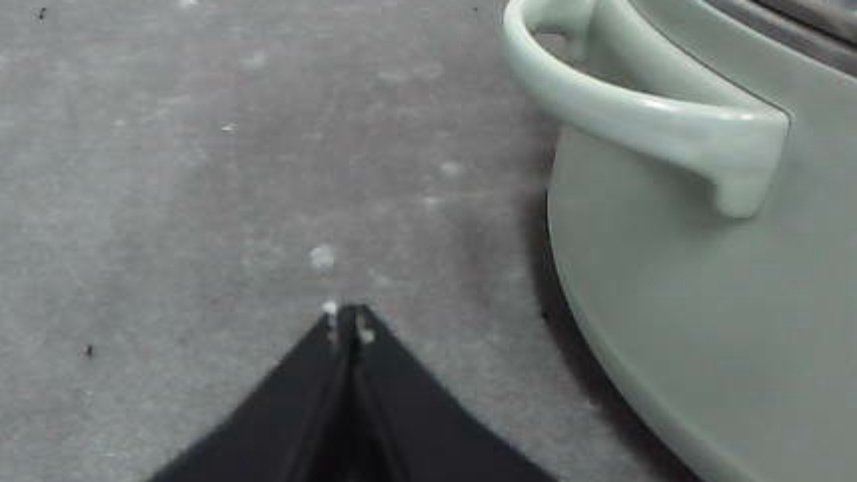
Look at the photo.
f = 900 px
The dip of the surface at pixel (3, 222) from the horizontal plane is 0°.
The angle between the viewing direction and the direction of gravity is 51°.
